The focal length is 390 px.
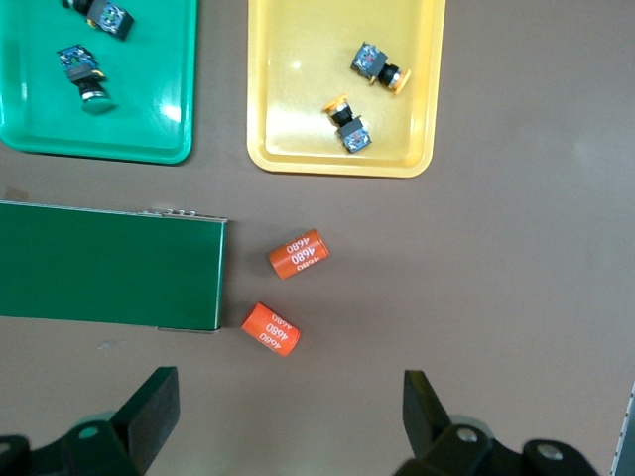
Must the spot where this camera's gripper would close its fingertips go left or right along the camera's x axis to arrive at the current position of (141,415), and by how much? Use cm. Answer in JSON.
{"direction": "left", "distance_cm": 4.5}

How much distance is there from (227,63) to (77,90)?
21.0cm

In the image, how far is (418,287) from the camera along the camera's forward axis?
2.018 ft

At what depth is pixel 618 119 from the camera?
0.596 metres

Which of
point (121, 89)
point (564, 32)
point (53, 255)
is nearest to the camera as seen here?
point (53, 255)

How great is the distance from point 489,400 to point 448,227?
1.037 ft

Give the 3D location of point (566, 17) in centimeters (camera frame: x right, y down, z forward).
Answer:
(36.4, -33.0, 56.4)

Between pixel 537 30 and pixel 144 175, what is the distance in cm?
61.5

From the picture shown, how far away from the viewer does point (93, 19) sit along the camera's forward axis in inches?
19.29

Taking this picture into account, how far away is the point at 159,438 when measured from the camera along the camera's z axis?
13.3cm

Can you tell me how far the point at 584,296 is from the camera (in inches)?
25.27

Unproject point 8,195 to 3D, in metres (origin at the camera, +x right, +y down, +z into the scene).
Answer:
(-0.444, -0.063, 0.541)

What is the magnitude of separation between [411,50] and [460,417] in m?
0.603

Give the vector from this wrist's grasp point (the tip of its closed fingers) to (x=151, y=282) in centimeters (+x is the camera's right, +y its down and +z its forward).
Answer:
(-21.3, -0.3, 34.4)

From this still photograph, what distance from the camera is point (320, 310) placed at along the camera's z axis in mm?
609

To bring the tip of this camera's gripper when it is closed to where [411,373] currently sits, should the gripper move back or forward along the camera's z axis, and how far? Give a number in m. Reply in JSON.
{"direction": "back", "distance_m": 0.020}

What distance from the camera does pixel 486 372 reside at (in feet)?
2.132

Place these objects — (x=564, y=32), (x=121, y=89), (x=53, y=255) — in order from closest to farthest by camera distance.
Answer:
(x=53, y=255)
(x=121, y=89)
(x=564, y=32)

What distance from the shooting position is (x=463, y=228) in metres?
0.605

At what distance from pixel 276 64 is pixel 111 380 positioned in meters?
0.542

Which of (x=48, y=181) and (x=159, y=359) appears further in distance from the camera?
(x=159, y=359)

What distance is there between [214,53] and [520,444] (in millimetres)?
820

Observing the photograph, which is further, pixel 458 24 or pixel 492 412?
pixel 492 412

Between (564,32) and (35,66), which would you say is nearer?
(35,66)

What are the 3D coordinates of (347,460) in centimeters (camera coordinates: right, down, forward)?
(4.7, 38.1, 65.7)

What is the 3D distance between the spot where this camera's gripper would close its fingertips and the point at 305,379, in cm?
49.2

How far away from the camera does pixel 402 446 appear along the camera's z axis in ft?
2.170
